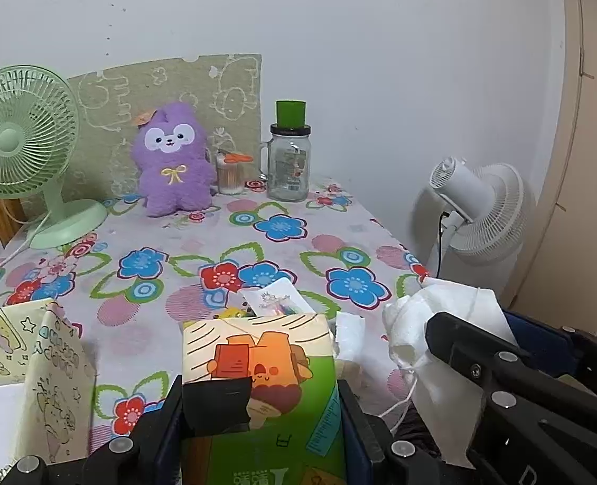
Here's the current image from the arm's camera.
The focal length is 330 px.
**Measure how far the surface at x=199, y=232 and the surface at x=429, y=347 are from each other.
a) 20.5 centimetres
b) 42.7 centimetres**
b)

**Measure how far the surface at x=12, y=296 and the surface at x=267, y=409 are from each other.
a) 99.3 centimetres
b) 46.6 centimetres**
b)

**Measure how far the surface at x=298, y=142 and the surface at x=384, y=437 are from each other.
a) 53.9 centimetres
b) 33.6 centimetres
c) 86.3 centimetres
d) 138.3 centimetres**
a)

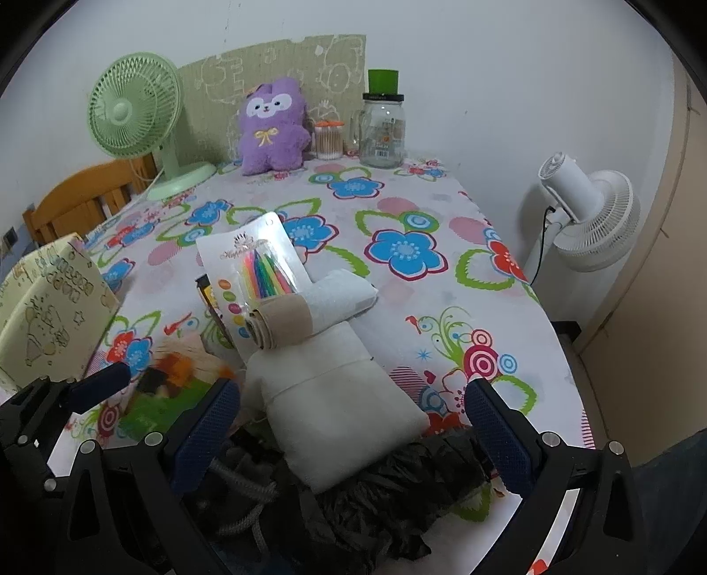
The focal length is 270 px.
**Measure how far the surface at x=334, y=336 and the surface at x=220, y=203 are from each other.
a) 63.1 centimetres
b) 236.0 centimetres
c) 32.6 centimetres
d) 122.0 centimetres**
c)

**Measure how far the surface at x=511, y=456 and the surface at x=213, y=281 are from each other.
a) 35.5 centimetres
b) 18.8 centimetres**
b)

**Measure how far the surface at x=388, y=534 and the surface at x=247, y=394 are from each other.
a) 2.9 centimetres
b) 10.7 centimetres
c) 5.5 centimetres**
b)

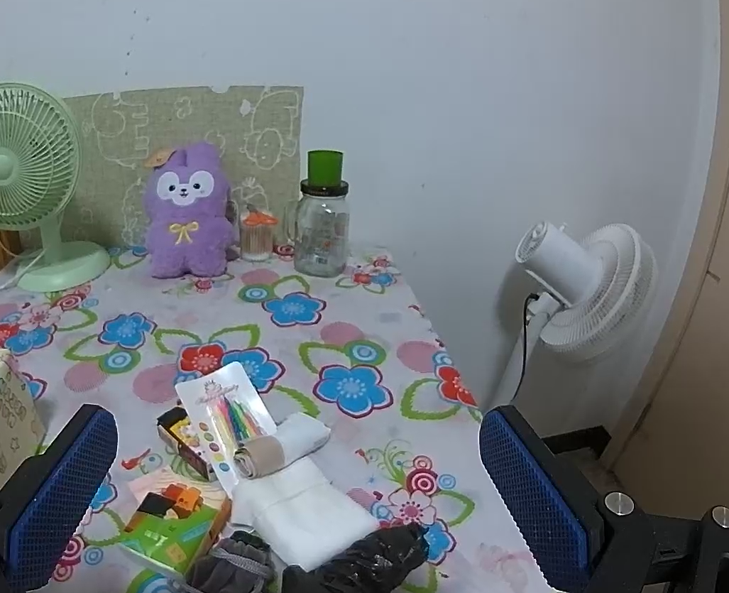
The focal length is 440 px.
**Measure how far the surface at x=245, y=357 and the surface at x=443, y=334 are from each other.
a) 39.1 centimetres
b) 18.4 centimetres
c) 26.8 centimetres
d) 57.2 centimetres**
d)

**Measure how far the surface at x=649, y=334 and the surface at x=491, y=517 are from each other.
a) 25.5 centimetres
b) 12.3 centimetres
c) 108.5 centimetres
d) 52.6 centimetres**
c)

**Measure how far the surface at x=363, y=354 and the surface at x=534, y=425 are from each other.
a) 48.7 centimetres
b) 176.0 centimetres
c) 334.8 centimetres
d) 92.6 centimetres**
d)

